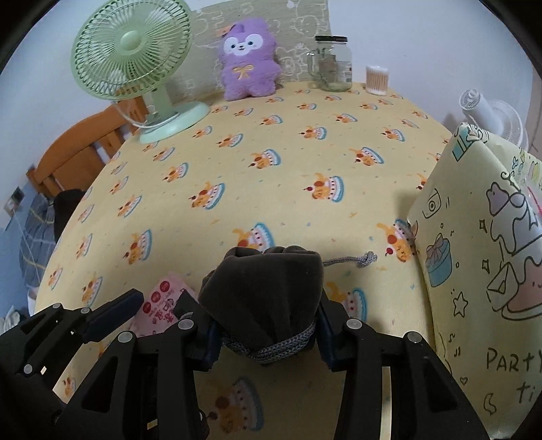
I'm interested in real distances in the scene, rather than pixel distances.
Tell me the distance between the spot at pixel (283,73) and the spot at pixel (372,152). About 40.3 cm
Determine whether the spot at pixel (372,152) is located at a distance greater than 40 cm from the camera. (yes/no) No
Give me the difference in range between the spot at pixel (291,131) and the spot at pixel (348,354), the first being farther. About 19.8 cm
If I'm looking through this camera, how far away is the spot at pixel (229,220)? About 17.7 cm
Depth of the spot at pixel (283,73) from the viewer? About 43.4 cm
